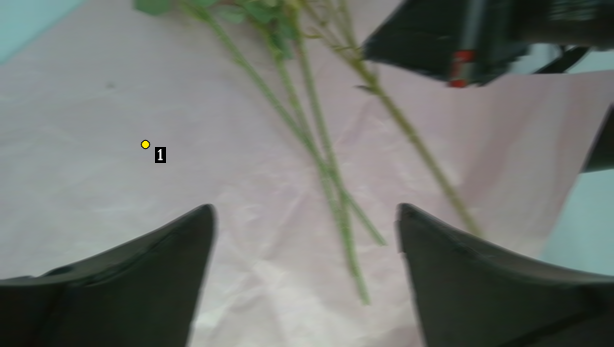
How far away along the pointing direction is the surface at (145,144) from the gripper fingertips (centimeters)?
12.0 centimeters

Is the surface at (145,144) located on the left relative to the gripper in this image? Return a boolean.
True

